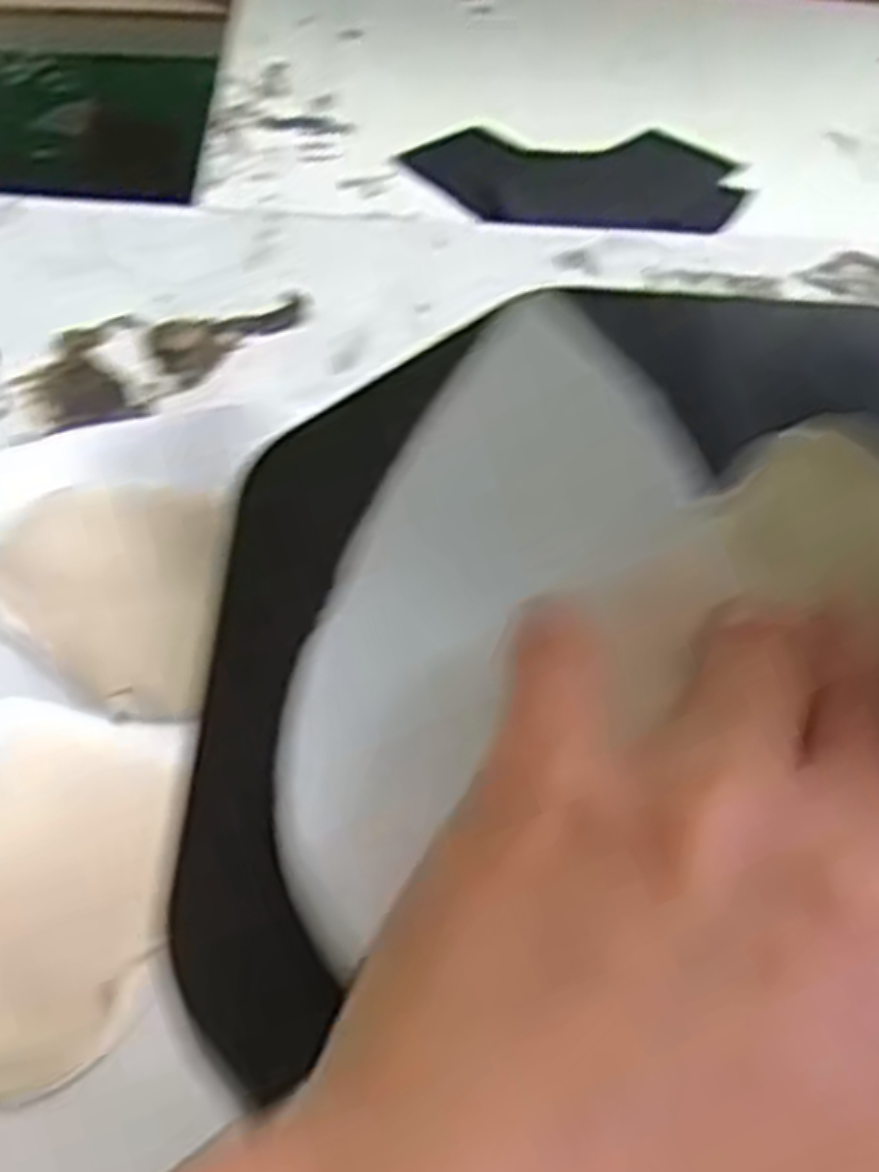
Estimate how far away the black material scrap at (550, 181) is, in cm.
65.0
